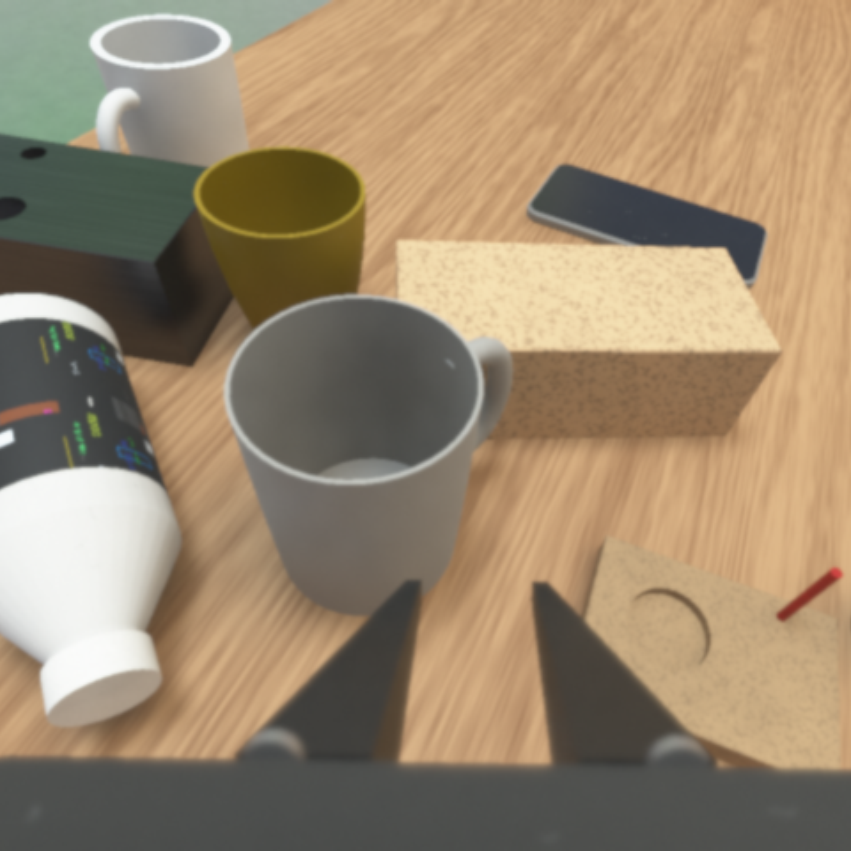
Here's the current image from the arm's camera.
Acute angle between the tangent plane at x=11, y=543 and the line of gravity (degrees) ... 55
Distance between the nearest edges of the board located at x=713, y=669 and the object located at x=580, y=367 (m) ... 0.06
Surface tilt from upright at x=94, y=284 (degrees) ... 0
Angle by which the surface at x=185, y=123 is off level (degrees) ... 89
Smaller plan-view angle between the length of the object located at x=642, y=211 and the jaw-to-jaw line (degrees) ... 23
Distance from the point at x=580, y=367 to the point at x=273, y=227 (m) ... 0.17
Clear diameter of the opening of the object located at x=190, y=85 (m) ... 0.06
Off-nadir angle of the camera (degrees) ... 38
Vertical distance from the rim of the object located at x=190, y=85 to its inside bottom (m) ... 0.08
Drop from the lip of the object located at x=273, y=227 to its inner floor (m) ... 0.08
